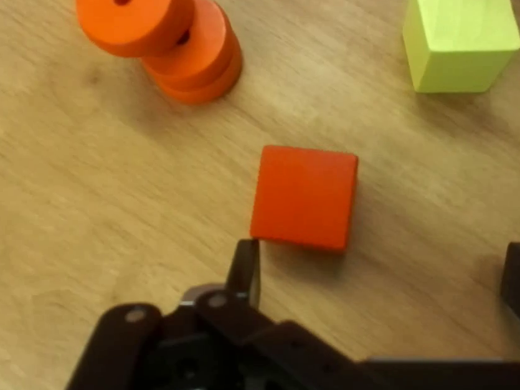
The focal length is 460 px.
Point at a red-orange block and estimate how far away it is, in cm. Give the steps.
Position in the image: (308, 176)
Edges: (256, 189), (352, 204)
Size in the image = √((352 - 256)² + (204 - 189)²) = 97 px
True size ≈ 3.2 cm
Depth = focal length × true size / size in the image = 460 × 3.2 / 97 = 15.2 cm
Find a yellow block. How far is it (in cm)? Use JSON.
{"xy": [460, 25], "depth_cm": 14.7}
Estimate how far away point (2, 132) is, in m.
0.200
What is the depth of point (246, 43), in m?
0.192
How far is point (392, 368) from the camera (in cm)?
9.4
